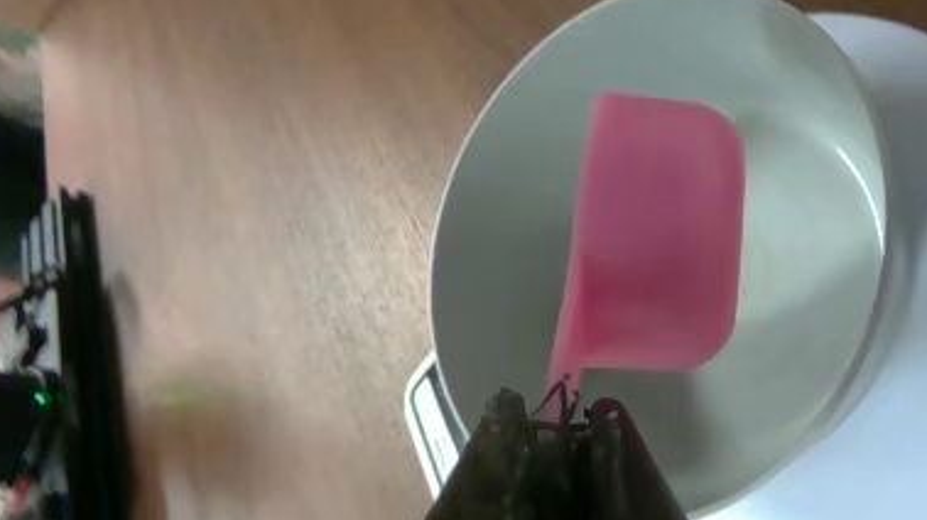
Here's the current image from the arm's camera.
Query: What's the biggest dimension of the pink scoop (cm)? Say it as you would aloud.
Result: five centimetres
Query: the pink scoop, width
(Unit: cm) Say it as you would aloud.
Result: three centimetres
